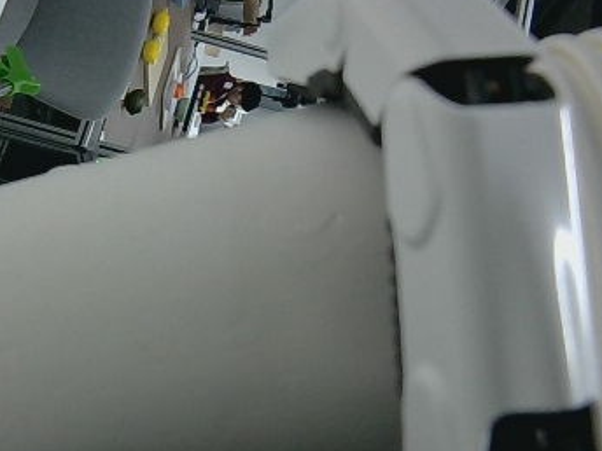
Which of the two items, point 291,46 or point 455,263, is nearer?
point 455,263

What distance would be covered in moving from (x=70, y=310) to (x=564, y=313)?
6.3 cm

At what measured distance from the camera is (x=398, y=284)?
9.9 cm

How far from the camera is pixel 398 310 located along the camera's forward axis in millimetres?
100

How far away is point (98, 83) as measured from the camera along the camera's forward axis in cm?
176.3

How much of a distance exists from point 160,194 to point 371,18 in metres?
0.037

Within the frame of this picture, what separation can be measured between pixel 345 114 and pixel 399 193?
23mm

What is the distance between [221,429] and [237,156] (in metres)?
0.038

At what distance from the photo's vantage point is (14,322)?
0.111 metres

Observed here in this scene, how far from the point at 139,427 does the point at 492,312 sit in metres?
0.052

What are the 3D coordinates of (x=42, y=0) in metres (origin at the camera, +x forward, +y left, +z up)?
(1.806, 0.581, 0.508)

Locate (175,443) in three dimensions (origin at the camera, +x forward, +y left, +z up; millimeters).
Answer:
(111, 17, -31)

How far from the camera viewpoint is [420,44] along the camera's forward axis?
98 mm

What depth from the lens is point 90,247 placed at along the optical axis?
0.113m

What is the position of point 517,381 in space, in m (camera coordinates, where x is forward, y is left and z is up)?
(0.088, -0.023, -0.017)

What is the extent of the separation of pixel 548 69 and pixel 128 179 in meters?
0.058

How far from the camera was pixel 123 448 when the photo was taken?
0.112 meters

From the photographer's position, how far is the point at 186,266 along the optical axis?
0.110 metres

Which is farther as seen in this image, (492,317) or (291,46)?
(291,46)

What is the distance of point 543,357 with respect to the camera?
0.088 metres

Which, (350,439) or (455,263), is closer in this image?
(455,263)
